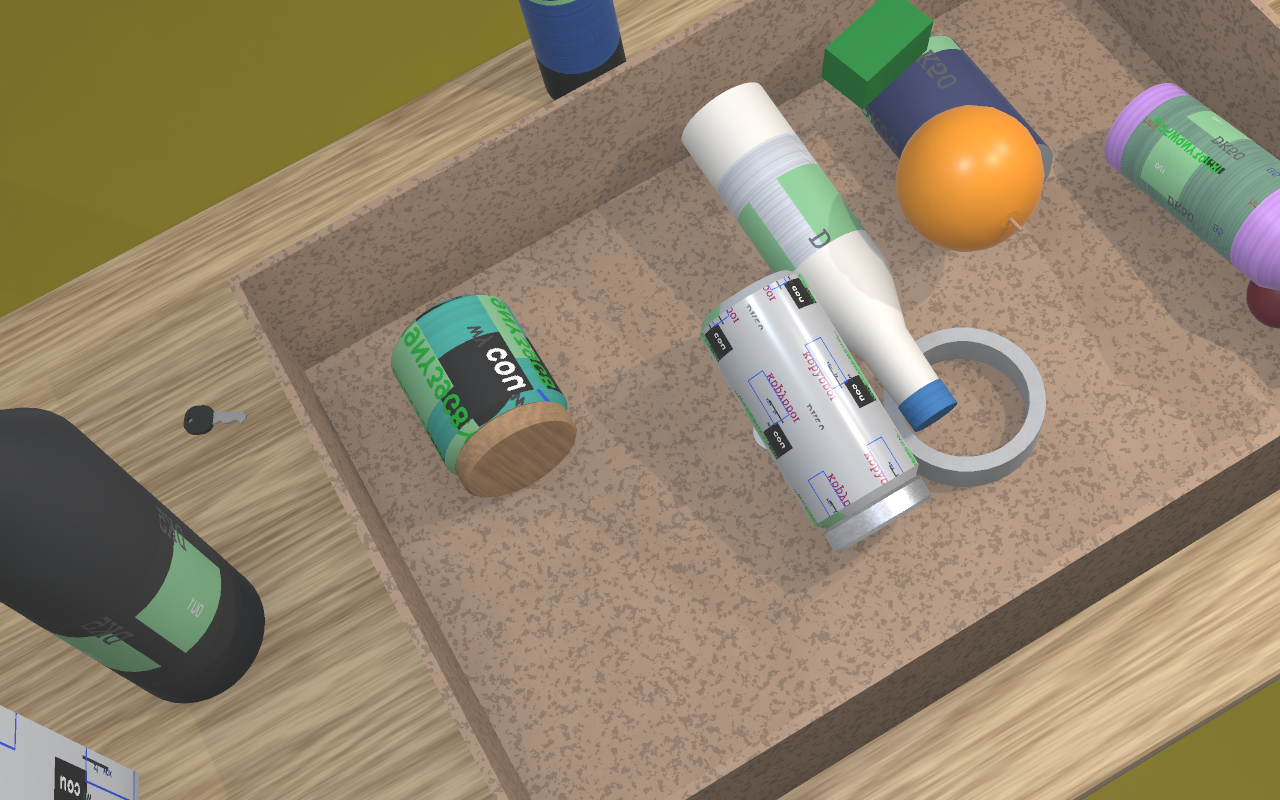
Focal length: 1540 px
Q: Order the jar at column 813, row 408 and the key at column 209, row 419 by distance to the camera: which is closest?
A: jar
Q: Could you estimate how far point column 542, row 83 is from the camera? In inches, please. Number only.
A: 42.7
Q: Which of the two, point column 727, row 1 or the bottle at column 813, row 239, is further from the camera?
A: point column 727, row 1
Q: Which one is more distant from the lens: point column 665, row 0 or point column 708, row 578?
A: point column 665, row 0
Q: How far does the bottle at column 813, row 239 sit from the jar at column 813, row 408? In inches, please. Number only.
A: 4.4
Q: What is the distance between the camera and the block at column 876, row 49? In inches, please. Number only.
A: 36.4
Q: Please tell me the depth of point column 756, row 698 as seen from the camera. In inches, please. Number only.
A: 34.4
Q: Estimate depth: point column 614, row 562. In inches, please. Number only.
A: 36.3
